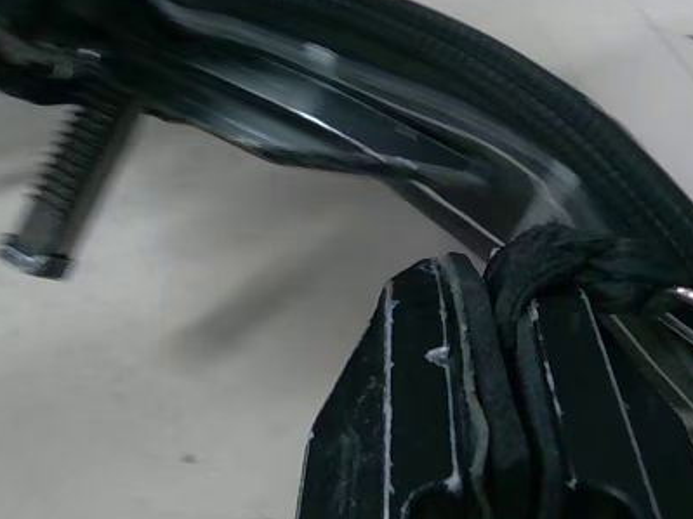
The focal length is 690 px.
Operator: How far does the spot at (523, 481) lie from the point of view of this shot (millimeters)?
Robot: around 62 mm
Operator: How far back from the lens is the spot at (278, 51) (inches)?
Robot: around 4.0 in
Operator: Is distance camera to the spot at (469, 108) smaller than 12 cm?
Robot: yes
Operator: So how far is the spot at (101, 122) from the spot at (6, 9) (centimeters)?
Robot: around 2.8 cm
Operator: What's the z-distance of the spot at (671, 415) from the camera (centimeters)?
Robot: around 6.4 cm
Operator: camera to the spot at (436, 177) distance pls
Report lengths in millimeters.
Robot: around 99 mm
